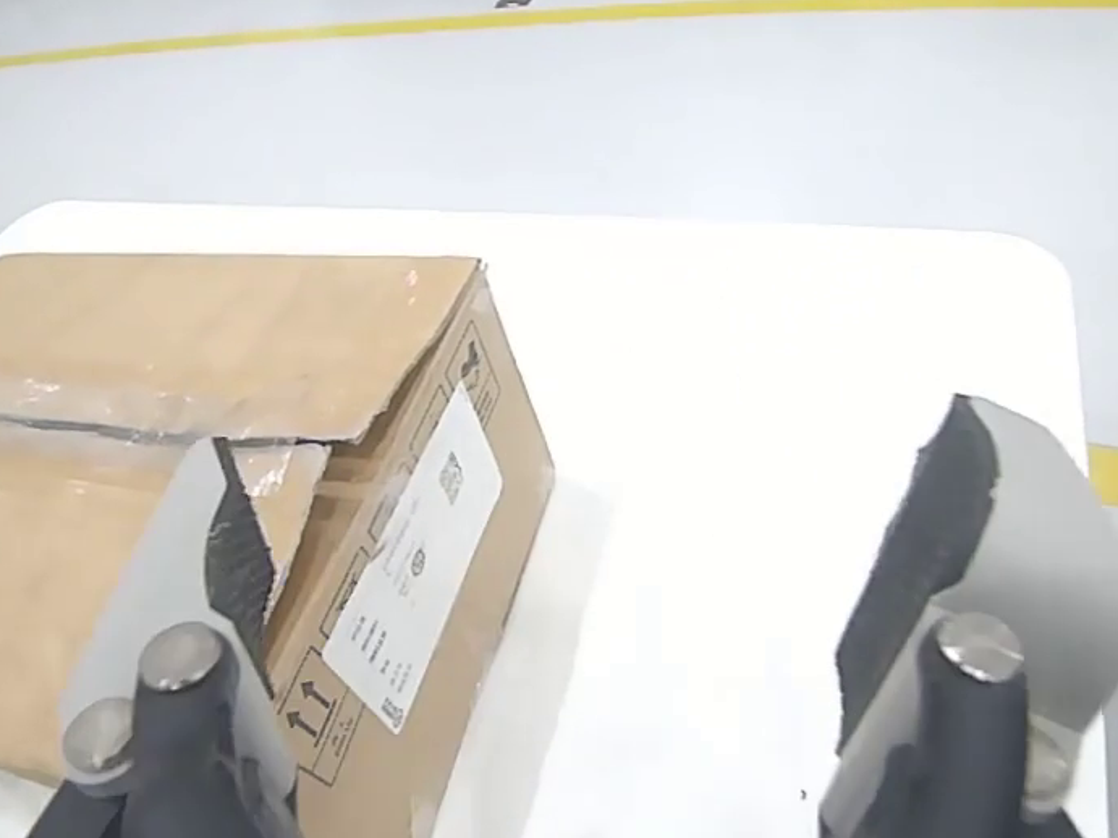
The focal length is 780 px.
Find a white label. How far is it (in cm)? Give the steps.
Location: (384, 643)
Edge pixels: (359, 698), (477, 414)
Span in pixels = √((477 - 359)² + (698 - 414)²) = 308 px
True span ≈ 12.7 cm
Distance from the camera = focal length · true span / span in pixels = 780 · 12.7 / 308 = 32.2 cm
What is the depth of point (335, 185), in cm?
196.7
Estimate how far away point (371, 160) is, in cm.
202.3
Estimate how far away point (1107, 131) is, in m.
1.591
